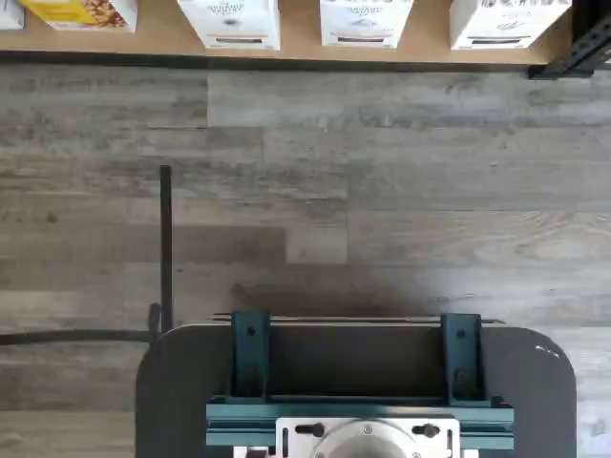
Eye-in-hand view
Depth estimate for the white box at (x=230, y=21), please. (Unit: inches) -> I'd say 31.7 in.
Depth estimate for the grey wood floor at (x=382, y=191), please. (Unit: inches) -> I'd say 38.9 in.
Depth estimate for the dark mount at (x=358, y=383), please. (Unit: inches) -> I'd say 25.6 in.
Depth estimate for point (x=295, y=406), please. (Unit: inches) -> I'd say 23.1 in.
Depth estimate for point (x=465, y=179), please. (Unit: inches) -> I'd say 38.8 in.
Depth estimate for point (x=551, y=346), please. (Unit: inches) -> I'd say 25.9 in.
